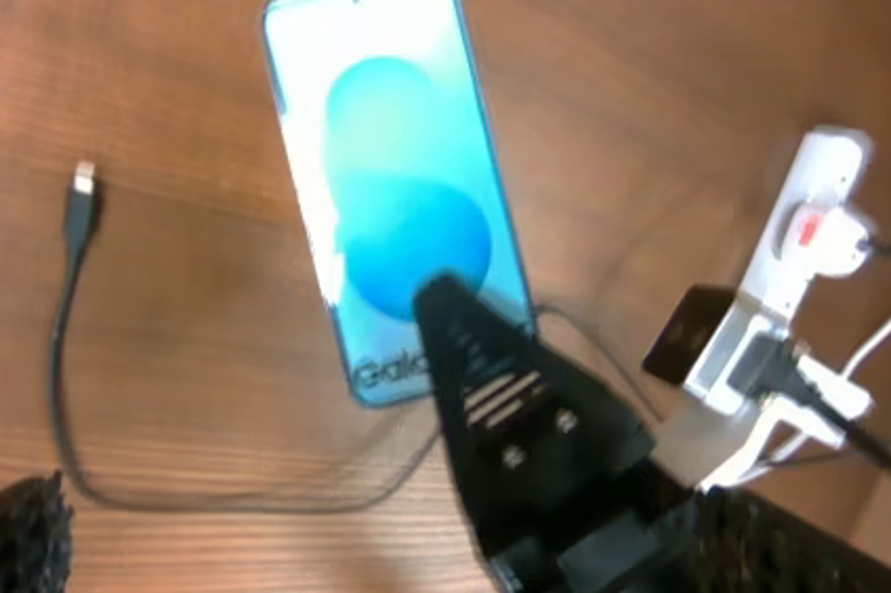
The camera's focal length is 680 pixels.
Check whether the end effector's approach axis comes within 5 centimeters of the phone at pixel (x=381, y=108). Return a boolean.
true

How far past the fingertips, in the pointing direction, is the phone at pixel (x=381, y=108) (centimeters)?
16.3 centimeters

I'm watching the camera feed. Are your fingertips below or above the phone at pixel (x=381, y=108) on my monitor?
below

